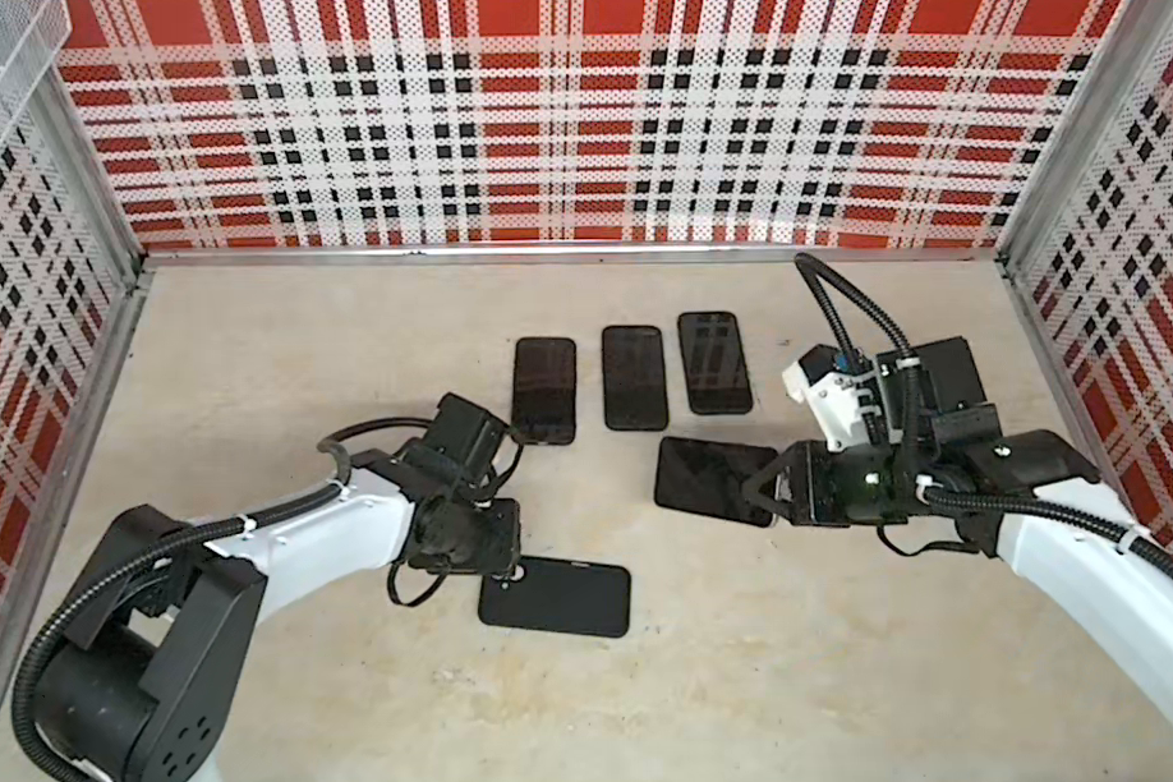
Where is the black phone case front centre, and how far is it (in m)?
(635, 387), 1.103 m
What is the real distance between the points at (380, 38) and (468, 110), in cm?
13.6
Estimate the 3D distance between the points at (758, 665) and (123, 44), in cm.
93.0
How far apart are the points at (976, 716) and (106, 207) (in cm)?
111.1
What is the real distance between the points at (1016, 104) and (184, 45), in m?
0.960
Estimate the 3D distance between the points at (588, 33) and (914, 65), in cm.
37.8
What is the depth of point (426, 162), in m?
1.182
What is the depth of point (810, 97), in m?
1.112
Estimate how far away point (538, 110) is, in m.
1.124
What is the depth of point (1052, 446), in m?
0.601
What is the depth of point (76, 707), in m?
0.475
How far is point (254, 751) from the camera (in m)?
0.844
